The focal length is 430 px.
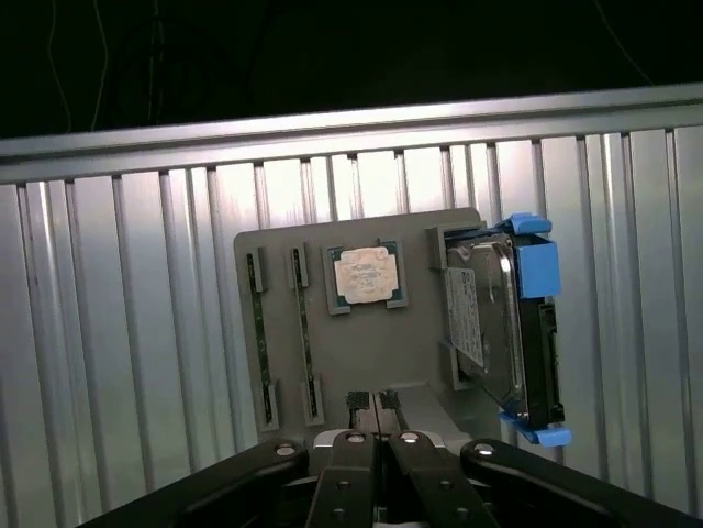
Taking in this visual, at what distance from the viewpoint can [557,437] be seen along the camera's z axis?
8.20 inches

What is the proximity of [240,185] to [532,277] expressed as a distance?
24.9cm

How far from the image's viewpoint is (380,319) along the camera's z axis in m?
0.36

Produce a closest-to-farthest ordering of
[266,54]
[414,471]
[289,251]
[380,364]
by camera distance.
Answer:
1. [414,471]
2. [289,251]
3. [380,364]
4. [266,54]

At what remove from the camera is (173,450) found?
366 mm

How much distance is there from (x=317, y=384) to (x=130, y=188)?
0.739ft

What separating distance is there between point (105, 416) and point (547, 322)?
354 millimetres

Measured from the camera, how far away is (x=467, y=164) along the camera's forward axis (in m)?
0.37

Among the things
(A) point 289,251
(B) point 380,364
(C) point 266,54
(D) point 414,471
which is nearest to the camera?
(D) point 414,471

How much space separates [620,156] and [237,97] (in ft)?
3.31

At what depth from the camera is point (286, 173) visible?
0.36 m

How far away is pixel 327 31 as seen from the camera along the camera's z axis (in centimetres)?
114.7

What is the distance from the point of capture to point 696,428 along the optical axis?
0.38 meters

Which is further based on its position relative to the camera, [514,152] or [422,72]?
[422,72]

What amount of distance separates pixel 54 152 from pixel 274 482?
1.234ft

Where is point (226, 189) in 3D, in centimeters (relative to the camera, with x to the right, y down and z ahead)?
(-10.4, -6.7, 36.3)

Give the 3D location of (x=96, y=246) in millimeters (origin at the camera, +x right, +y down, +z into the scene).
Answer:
(-214, -19, 361)

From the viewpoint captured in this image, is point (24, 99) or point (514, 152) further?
point (24, 99)

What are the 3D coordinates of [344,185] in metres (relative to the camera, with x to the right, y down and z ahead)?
(-0.005, -0.071, 0.365)

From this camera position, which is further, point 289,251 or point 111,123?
point 111,123

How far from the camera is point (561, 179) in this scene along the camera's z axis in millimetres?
371

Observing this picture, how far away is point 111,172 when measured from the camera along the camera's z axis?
1.184ft

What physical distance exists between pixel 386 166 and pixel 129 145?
216 millimetres
